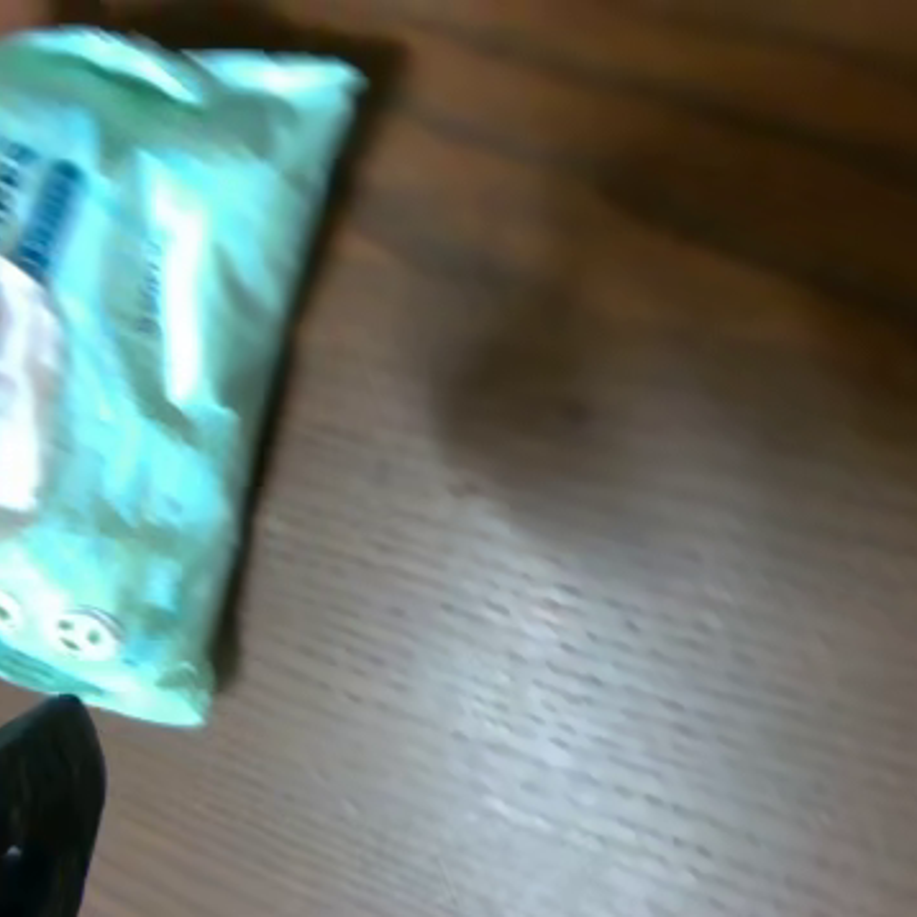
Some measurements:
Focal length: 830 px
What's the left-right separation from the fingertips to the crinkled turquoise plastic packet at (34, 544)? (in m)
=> Left 0.075m.
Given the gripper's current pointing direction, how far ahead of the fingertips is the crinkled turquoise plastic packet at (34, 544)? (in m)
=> 0.042m.
